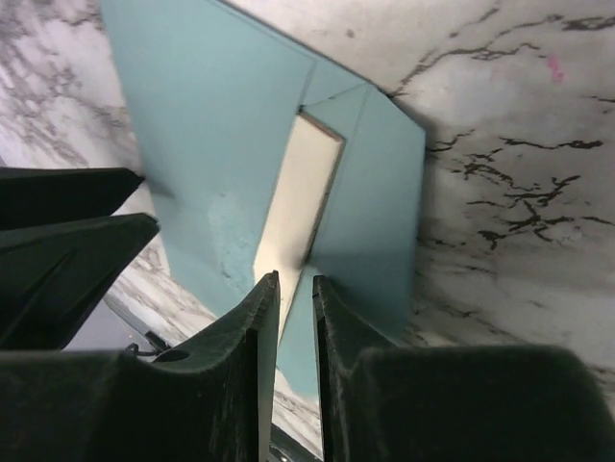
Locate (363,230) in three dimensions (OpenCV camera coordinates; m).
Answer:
(0.017, -0.001, 0.119)

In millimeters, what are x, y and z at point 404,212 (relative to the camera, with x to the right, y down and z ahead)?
(26, -6, 104)

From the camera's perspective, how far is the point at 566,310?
90 mm

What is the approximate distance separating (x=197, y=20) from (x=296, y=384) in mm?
217

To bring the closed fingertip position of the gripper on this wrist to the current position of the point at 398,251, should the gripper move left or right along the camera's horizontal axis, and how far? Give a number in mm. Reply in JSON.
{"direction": "right", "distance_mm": 32}

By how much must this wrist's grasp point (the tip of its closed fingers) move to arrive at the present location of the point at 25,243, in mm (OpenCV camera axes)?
(-109, -16, 1)

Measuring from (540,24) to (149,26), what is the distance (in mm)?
120

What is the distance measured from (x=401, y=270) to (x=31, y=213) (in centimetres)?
19.1

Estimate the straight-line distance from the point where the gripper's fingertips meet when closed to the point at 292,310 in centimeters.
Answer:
3.9

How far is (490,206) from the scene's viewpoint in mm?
87

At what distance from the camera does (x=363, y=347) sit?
0.255 ft

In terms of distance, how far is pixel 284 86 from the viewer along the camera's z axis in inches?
4.13

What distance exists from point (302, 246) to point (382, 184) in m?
0.050

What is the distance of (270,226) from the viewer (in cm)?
15.2

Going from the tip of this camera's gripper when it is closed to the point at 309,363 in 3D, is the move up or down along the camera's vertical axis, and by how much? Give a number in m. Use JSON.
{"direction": "down", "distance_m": 0.054}

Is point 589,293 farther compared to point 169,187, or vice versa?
point 169,187

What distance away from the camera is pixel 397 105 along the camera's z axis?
3.41 inches

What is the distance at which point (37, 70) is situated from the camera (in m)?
0.223

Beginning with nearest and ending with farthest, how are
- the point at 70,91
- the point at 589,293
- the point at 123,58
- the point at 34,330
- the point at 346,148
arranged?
1. the point at 589,293
2. the point at 346,148
3. the point at 123,58
4. the point at 34,330
5. the point at 70,91

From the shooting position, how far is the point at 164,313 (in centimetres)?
41.9

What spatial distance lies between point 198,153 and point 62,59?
0.337 feet

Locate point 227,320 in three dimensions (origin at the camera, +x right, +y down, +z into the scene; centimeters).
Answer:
(-2.1, 2.3, 9.7)

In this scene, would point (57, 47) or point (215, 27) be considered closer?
point (215, 27)

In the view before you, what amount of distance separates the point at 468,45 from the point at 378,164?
0.120ft

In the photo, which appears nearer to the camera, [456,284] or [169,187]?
[456,284]

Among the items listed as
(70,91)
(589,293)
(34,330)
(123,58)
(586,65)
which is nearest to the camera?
(586,65)

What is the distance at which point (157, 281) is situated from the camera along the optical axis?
1.143 feet
